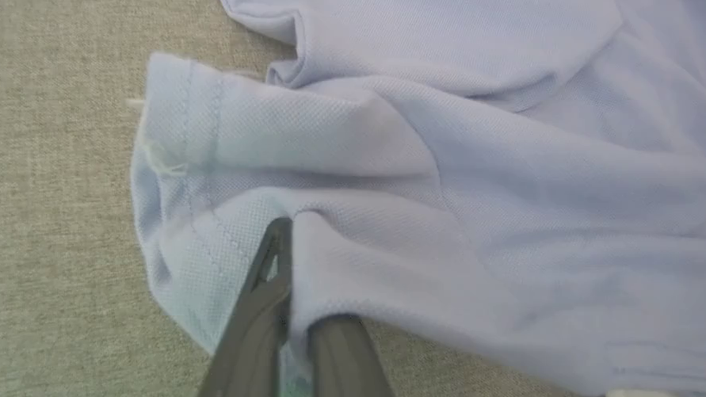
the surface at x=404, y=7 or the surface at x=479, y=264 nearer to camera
the surface at x=479, y=264
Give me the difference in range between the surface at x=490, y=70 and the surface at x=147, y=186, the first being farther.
6.9cm
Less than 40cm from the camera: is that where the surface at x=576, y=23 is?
yes
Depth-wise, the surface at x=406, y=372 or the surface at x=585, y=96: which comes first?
the surface at x=406, y=372
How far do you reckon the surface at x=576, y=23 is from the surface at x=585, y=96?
3.8cm
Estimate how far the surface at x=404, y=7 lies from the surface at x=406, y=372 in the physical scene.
15.8cm
